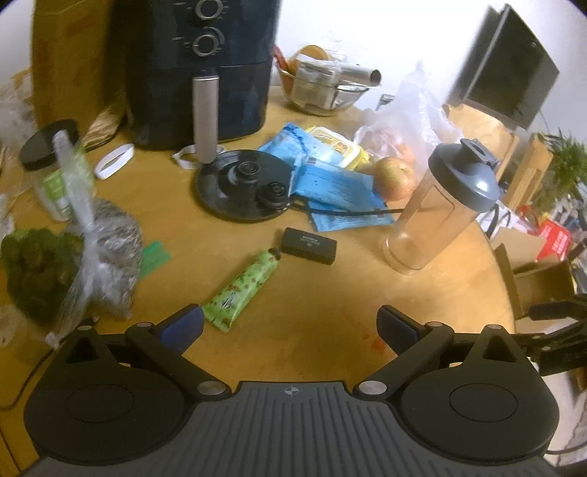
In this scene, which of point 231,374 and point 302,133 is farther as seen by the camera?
point 302,133

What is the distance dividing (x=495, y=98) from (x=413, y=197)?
1.12 meters

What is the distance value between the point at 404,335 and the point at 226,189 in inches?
11.95

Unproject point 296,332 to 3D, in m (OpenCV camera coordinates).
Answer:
(0.002, 0.093, 0.278)

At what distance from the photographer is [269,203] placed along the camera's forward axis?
33.7 cm

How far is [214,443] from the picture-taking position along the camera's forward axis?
0.136 feet

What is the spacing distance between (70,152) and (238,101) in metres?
0.26

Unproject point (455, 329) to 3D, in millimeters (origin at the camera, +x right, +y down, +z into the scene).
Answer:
(219, 116, 313)

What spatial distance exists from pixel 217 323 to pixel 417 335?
0.692 ft

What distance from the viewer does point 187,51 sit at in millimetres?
272

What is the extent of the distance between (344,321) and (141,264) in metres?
0.24

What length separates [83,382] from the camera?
0.162 feet

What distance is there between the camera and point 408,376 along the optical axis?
63 millimetres

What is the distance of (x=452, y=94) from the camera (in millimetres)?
905

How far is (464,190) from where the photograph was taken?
0.722 ft

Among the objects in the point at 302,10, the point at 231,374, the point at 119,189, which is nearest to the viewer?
the point at 231,374

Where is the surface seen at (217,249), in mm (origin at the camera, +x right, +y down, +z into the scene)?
(-92, 6, 316)

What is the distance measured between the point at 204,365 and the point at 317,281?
6.23 inches

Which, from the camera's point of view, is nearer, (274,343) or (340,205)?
(274,343)

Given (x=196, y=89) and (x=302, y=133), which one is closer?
(x=196, y=89)

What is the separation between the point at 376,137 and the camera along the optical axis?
17.76 inches

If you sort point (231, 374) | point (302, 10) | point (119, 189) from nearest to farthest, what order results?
point (231, 374) → point (119, 189) → point (302, 10)

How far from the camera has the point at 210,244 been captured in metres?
0.32
